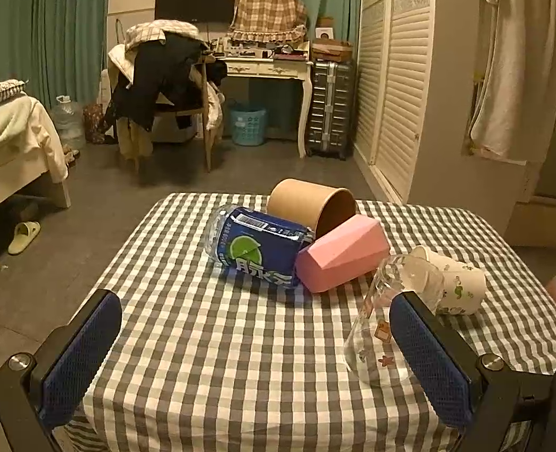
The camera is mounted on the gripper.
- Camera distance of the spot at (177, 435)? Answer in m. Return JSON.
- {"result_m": 0.205}
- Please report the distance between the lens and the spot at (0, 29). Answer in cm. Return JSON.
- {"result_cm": 176.5}
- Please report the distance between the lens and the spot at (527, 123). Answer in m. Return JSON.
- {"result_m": 1.033}
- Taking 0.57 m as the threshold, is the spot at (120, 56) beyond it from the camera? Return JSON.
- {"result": true}
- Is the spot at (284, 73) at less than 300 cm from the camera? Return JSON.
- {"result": true}
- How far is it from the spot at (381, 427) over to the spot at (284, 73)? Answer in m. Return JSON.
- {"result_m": 2.209}
